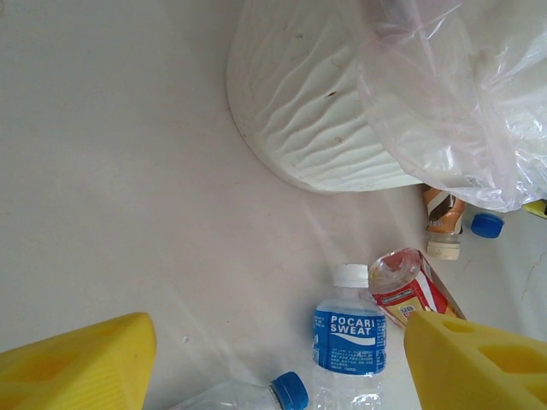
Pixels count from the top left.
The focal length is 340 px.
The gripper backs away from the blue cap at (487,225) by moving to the left.
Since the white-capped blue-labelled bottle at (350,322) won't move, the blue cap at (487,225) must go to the left in the image to meet it.
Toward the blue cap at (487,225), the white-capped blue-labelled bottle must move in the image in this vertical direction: up.
